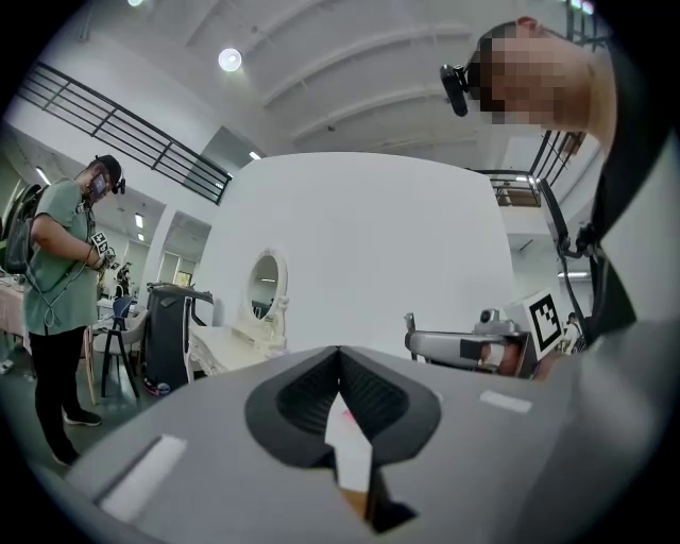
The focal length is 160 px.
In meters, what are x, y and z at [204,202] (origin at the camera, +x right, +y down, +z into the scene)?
(-2.667, -1.375, 2.511)

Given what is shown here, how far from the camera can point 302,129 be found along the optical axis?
3.992 m

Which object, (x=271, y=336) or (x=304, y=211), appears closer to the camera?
(x=271, y=336)

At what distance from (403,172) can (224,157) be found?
5872mm

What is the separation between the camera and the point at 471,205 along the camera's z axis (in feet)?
2.490

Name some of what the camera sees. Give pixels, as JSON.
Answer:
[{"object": "oval mirror", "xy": [266, 284]}]

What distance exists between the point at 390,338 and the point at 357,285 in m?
0.361

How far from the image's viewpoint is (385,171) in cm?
110.0

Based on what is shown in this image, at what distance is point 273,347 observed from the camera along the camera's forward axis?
3.215 feet

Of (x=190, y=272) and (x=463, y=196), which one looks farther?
(x=190, y=272)

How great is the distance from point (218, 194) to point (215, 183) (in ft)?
0.998

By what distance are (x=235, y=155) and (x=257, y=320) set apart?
5.563m

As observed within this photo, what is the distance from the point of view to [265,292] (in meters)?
1.361

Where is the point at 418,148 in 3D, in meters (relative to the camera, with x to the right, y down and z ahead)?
(2.483, -3.846, 3.987)

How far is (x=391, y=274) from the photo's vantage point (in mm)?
892

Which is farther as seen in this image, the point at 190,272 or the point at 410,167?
the point at 190,272

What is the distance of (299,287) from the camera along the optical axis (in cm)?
117.9

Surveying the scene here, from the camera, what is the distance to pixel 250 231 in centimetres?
176.7
